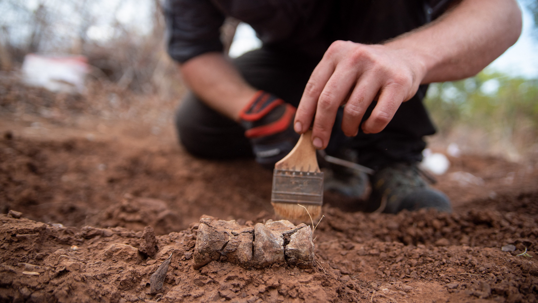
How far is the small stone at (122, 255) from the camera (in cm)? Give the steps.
Edge pixels: (103, 252), (143, 257)
True size ≈ 3.4 cm
Size in pixels = √((143 − 103)² + (257 − 252)²) = 40 px
Focal length ≈ 630 px
Distance from the camera = focal length × true size / size in pixels = 630 × 3.4 / 40 = 53.5 cm
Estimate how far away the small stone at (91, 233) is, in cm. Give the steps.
Edge pixels: (79, 231), (102, 236)
True size ≈ 2.0 cm
Size in pixels = √((102 − 79)² + (236 − 231)²) = 24 px
Distance from the camera = focal length × true size / size in pixels = 630 × 2.0 / 24 = 52.5 cm
